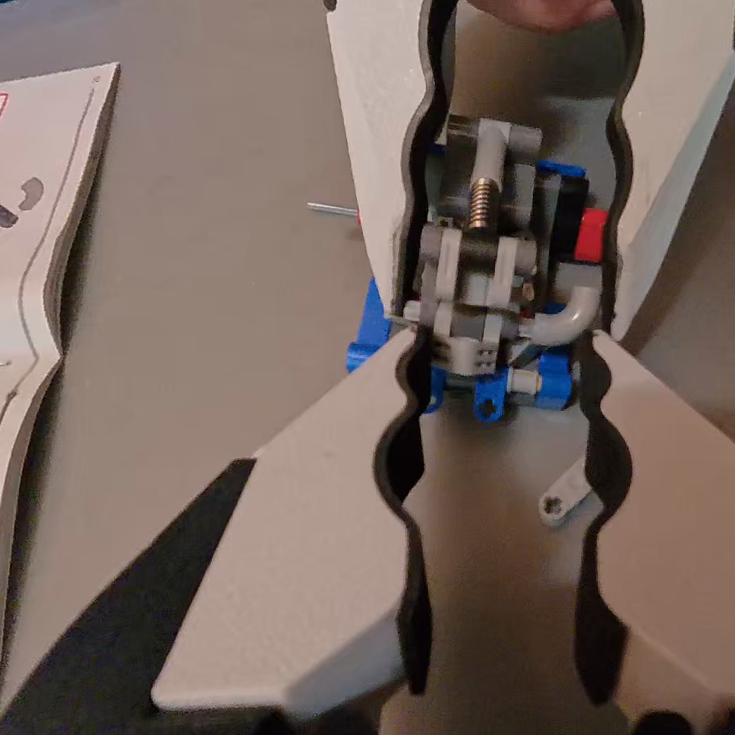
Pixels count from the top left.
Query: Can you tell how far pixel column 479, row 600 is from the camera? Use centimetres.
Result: 14.7
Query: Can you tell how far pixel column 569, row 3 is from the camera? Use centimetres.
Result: 16.8
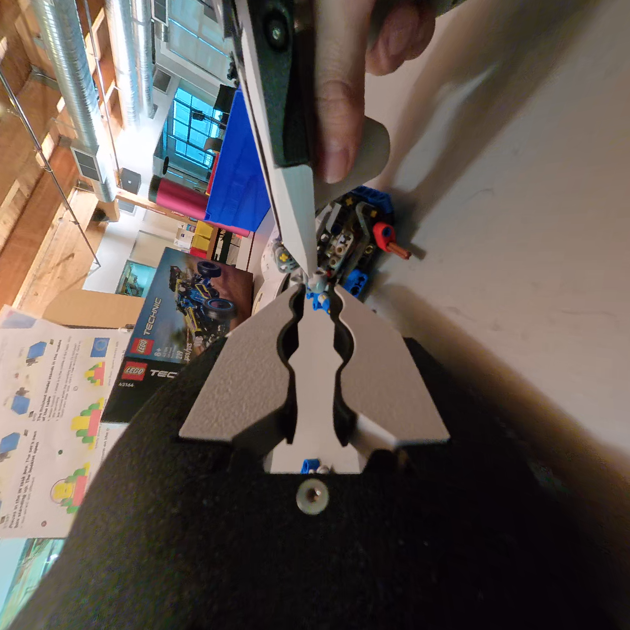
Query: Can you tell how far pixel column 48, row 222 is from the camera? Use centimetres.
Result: 446.1
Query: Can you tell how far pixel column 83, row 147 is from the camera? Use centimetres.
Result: 416.2
